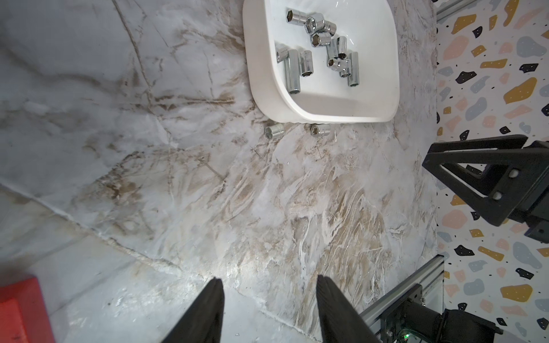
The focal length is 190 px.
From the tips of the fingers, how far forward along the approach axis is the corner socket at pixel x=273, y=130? 165 millimetres
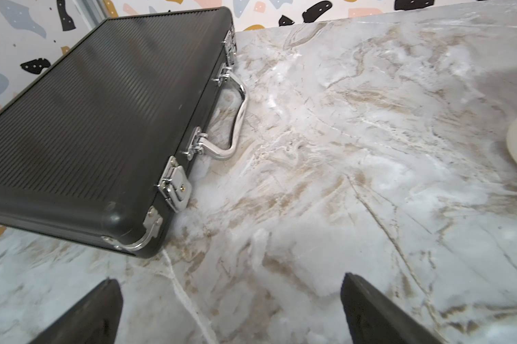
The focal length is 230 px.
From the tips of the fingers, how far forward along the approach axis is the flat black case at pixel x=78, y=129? 120 millimetres
